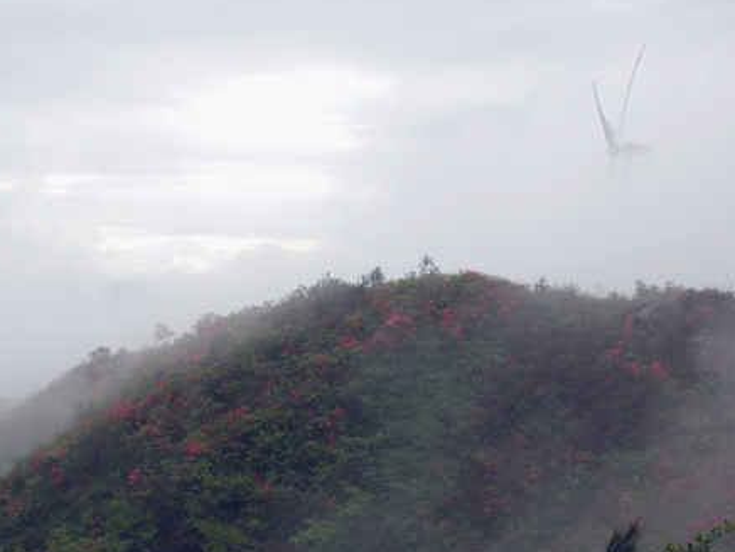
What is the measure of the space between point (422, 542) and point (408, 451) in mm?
2782

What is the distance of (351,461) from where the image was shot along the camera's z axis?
2004cm

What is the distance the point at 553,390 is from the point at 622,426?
1967mm

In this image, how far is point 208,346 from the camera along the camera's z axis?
84.5 feet

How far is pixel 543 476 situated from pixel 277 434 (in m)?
6.50

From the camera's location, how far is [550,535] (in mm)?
17482

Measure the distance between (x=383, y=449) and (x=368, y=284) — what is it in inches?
308

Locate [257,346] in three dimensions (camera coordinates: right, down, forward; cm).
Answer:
(-347, 222, 2415)

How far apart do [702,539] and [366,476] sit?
930cm

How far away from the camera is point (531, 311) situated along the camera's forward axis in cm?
2484

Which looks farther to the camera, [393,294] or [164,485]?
[393,294]

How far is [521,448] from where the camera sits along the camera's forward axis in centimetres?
2017

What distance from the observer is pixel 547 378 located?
71.8 ft

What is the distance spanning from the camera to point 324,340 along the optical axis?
79.2 feet

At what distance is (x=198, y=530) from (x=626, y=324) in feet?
43.4

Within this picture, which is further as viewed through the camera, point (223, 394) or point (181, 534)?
point (223, 394)

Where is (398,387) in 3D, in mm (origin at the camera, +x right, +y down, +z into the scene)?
(764, 3088, 22183)

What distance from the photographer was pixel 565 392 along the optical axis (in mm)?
21384

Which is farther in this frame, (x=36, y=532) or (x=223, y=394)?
(x=223, y=394)

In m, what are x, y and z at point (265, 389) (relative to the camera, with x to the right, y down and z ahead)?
(-2.96, 3.25, 22.33)

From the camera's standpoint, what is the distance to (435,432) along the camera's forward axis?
20811mm
